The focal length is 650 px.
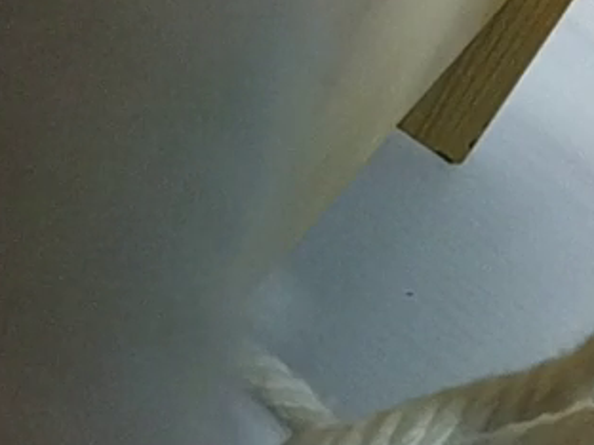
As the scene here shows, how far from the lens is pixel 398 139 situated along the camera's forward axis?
15.7cm

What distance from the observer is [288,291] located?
0.128 meters

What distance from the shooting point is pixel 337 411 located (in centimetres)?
11.6

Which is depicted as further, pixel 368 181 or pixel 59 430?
pixel 368 181

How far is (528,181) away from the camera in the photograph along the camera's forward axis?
0.526 ft

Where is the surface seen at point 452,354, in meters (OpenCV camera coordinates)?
(0.031, 0.027, 0.127)

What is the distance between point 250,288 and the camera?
0.125 meters

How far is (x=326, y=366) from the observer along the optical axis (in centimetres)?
12.0

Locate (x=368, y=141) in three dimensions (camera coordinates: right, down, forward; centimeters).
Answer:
(1.6, -1.9, 14.8)

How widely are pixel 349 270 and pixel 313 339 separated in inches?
0.70

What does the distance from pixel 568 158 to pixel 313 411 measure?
105mm

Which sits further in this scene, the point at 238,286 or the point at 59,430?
the point at 238,286

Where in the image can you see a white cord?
(554,409)

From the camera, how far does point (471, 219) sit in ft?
0.487

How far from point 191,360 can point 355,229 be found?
0.047m

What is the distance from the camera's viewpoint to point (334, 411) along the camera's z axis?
0.115 m
